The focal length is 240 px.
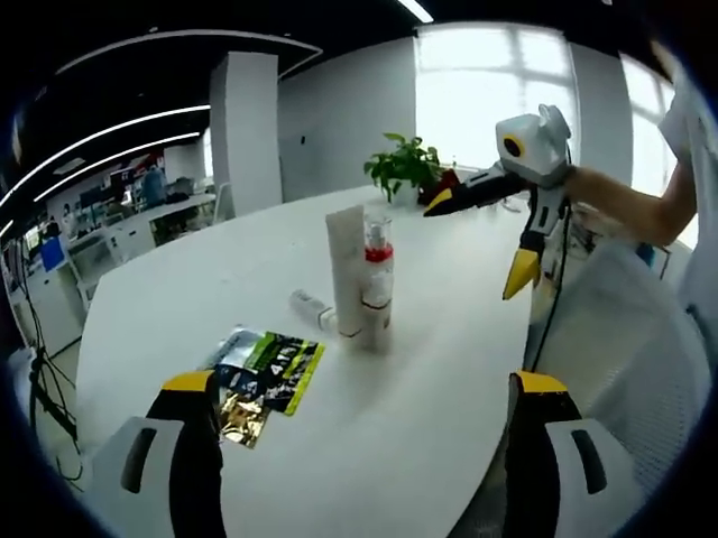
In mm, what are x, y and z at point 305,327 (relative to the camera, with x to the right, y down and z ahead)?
(-90, 91, 354)

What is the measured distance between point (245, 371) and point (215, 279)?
1.031 ft

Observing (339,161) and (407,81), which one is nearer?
(407,81)

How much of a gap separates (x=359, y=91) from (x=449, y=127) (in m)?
1.215

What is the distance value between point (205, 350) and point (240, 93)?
10.057ft

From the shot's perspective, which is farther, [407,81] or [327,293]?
[407,81]

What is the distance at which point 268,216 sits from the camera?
0.984 meters

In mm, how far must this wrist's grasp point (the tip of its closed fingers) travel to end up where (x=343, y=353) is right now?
196

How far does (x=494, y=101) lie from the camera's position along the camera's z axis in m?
1.647

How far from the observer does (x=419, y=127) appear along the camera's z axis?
2.207 meters

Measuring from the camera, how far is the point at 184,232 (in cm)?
244.1

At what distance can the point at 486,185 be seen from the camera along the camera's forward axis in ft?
0.817

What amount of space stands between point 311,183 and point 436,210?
3.303 m

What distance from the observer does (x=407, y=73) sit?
195.2cm

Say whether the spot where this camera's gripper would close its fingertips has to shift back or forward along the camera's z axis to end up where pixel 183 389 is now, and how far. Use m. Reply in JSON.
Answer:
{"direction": "back", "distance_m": 0.060}

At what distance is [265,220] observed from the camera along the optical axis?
942 millimetres

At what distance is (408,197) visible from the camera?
105.5cm

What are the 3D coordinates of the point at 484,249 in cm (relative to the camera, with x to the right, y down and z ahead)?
(34.7, -5.7, 62.3)

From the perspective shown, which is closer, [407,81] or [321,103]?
[407,81]

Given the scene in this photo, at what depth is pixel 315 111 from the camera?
2738 mm

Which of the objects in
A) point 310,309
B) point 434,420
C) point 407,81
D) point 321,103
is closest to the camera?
point 434,420

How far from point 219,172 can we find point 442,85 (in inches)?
111.25

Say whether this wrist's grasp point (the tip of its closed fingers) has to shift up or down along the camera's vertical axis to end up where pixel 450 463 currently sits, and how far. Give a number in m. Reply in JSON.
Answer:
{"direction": "down", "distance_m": 0.139}

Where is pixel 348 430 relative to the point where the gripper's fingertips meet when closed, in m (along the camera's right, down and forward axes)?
(-0.014, 0.118, 0.081)

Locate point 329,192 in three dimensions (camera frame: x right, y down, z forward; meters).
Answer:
(-0.478, -1.065, 3.149)

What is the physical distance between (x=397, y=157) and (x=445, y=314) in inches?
32.53

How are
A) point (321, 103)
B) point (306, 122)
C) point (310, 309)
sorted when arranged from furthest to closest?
point (306, 122), point (321, 103), point (310, 309)
